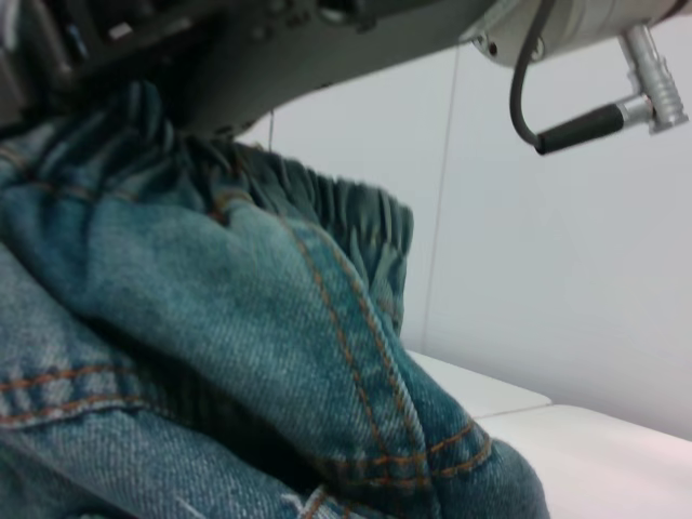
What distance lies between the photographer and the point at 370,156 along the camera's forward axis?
103.4 centimetres

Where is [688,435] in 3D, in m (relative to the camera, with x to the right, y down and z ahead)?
(0.357, 0.176, 0.681)

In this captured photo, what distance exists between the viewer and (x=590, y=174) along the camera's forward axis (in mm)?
770

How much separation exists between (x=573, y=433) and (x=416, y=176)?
45.9cm

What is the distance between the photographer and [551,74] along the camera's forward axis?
81.0cm

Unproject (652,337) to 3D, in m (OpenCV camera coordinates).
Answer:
(0.336, 0.080, 0.714)

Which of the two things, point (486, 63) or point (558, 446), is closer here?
point (558, 446)

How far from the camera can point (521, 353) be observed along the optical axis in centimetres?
83.1

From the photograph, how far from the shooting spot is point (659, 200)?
0.71 meters

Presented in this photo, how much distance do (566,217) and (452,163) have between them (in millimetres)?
189

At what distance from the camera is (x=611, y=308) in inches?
29.46

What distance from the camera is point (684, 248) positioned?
0.69m

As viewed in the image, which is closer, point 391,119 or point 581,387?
point 581,387

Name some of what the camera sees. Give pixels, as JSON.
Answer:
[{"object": "gathered waist band", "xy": [346, 211]}]

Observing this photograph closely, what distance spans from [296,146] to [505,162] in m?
0.43

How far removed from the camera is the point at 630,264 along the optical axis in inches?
28.89

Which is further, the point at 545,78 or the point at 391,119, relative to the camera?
the point at 391,119

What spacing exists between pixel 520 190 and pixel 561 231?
0.259 feet
